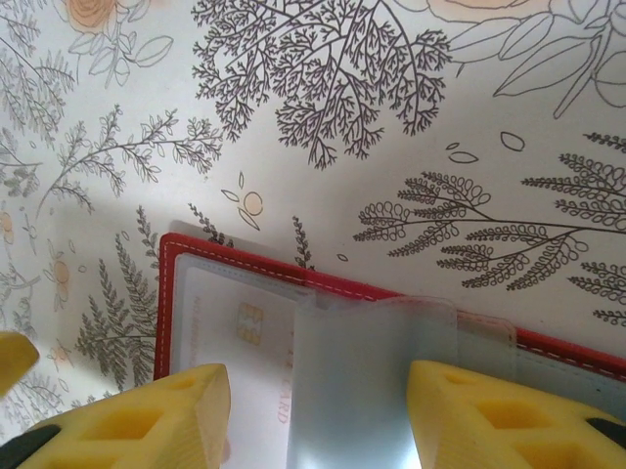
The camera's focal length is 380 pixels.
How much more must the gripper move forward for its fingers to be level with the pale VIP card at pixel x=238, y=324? 0.03 metres
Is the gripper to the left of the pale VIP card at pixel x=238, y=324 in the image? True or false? false
